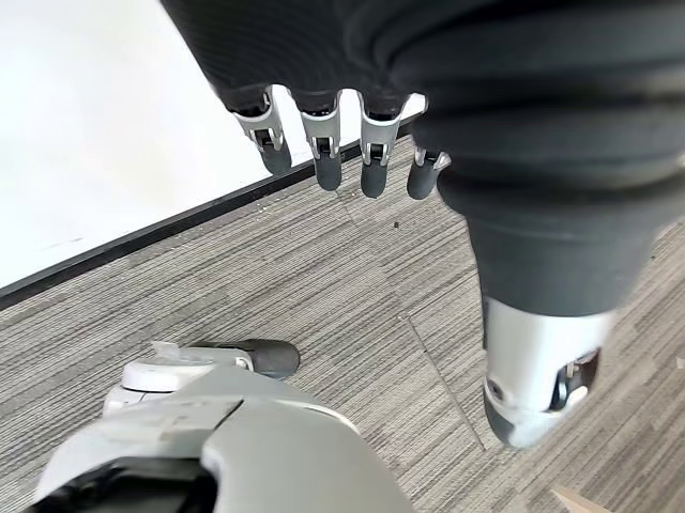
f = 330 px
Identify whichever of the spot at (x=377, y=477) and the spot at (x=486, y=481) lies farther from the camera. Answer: The more distant is the spot at (x=486, y=481).
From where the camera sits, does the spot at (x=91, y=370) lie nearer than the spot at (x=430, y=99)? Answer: no
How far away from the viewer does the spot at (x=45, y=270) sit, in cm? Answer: About 49.7 cm.
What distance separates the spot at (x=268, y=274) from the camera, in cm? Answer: 61.1 cm from the camera.
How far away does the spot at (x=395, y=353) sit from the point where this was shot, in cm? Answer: Looks like 64.8 cm.
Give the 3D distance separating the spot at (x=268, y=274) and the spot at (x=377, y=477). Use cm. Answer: Somewhere around 53.5 cm.
